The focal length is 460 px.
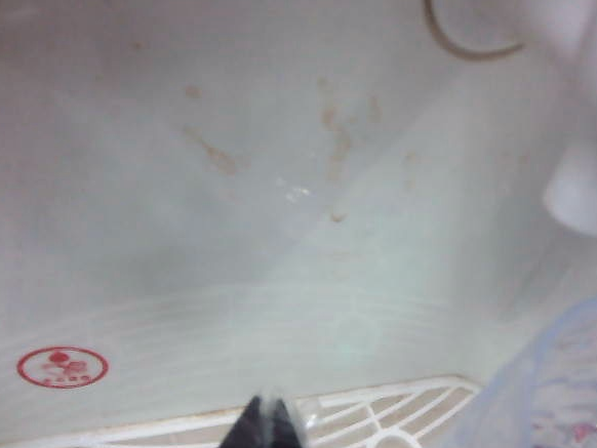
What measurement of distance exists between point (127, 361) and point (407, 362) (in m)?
0.104

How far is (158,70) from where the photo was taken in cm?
8.5

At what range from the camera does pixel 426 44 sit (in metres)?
0.091

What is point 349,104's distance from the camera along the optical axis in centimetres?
9.7

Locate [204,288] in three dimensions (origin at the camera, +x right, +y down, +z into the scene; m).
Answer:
(-0.026, 0.018, 0.129)

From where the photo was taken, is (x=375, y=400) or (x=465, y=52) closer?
(x=465, y=52)

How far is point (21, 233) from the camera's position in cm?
10.4

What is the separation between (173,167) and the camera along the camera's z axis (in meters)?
0.099

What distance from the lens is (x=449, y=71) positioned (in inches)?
3.76

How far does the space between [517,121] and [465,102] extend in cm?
1.6

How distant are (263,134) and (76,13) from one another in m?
0.039

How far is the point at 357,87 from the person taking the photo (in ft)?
0.309

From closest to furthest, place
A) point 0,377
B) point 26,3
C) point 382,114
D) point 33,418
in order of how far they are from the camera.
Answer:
point 26,3 < point 382,114 < point 0,377 < point 33,418

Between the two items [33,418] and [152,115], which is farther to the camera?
[33,418]

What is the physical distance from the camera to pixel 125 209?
10.5cm

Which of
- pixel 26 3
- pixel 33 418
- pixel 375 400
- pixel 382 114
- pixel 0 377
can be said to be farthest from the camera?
pixel 375 400

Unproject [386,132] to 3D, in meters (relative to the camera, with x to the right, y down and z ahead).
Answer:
(0.020, -0.020, 0.104)

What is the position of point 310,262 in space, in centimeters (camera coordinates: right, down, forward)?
(0.3, 1.1, 13.0)

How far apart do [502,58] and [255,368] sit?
0.123 m

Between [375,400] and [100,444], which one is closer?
[100,444]

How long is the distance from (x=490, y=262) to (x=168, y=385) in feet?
0.376

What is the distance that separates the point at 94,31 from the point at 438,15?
61 millimetres

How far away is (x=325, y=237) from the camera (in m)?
0.124
